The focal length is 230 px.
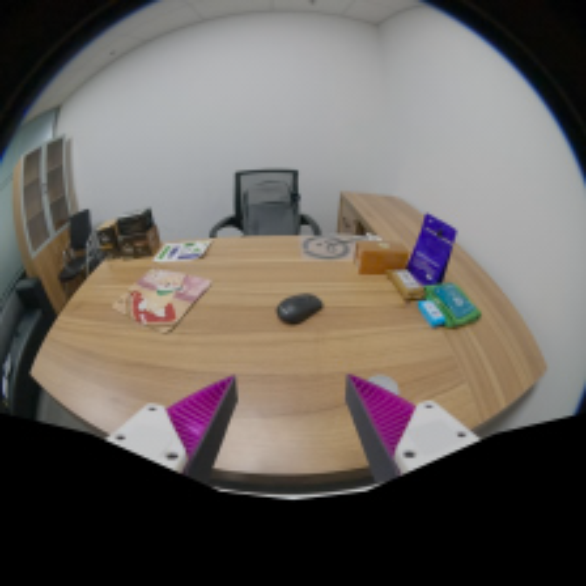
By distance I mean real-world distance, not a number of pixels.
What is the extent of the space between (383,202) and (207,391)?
1452mm

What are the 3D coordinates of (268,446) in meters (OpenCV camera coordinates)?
(-0.037, 0.228, 0.281)

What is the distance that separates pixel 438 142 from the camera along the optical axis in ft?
2.86

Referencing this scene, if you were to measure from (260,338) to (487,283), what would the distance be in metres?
0.84

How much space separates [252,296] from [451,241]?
1.809ft

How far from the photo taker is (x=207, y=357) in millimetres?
408

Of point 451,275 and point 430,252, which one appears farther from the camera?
point 451,275

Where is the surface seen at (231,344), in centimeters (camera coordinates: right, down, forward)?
(-12.3, 10.4, 43.8)

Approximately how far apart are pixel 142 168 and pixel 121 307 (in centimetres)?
175.3

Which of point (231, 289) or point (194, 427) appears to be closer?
point (194, 427)

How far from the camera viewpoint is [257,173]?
1.35 metres

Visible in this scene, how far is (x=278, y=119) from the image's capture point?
1395mm

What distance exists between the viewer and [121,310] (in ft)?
1.59

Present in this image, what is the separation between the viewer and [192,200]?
1.75 metres

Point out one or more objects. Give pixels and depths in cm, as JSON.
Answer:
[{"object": "black office chair", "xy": [268, 202], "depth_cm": 130.2}, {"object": "wooden conference table", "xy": [262, 362], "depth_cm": 40.7}, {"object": "booklet", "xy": [181, 252], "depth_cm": 73.6}, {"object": "dark grey mouse", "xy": [299, 310], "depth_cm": 48.2}, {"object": "purple upright box", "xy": [430, 249], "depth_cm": 57.0}, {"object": "teal book", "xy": [448, 307], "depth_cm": 49.0}]

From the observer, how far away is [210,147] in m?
1.49

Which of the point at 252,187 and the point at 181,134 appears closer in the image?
the point at 252,187

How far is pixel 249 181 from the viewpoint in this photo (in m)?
1.36
